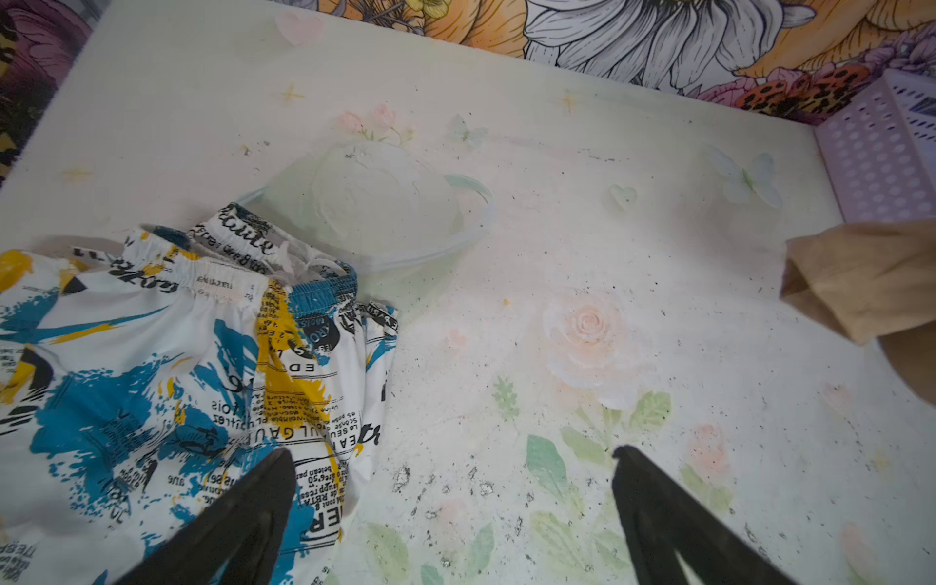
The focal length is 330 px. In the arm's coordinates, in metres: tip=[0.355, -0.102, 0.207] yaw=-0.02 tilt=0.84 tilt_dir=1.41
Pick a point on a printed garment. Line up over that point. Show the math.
Printed garment: at (151, 379)
Where the gripper would land: (417, 435)
Gap right in the image ≈ -0.187 m
Gap up in the image ≈ 0.037 m
Image right, in the arm's axes = (cos(yaw), sin(yaw)) = (cos(-0.02), sin(-0.02)) = (1.000, -0.020)
Image up, in the arm's axes = (-sin(yaw), cos(yaw)) = (0.020, 1.000)
Move = gap right × image right + gap up × image up = -0.187 × (1.000, -0.020) + 0.037 × (0.020, 1.000) = (-0.186, 0.041) m
New position = tip + move = (0.355, -0.102) + (-0.186, 0.041) = (0.169, -0.061) m
Distance to move = √((-0.186)² + 0.041²) = 0.190 m
Lined up to begin with (within 0.02 m)? 0.190 ≥ 0.02, so no
